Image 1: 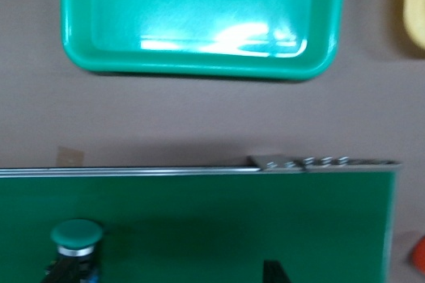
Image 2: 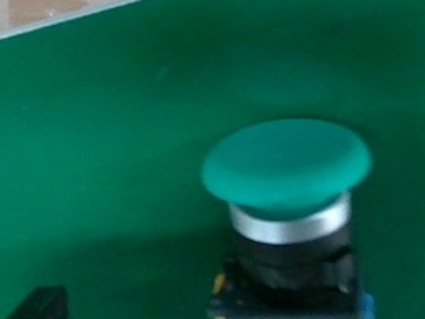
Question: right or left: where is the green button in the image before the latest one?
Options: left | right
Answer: left

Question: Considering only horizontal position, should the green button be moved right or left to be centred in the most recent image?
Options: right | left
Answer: left

